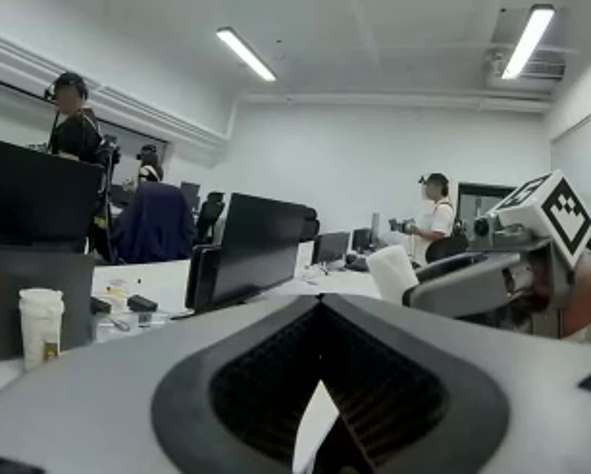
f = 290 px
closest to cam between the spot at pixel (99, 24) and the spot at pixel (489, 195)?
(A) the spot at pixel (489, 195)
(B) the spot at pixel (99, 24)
(B) the spot at pixel (99, 24)
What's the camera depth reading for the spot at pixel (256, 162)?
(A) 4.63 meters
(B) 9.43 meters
(A) 4.63 meters
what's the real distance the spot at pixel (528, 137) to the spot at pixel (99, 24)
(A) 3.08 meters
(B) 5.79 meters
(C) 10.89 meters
(B) 5.79 meters
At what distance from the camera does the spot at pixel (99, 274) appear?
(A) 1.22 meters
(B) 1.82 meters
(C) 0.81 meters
(A) 1.22 meters
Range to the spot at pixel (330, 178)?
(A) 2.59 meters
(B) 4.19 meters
(B) 4.19 meters
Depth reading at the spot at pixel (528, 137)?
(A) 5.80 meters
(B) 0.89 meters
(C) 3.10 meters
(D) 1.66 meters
(C) 3.10 meters
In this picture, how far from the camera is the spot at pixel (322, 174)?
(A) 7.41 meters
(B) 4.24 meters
(B) 4.24 meters
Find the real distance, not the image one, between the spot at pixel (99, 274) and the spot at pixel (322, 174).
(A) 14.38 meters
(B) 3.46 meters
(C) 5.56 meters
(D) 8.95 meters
(B) 3.46 meters
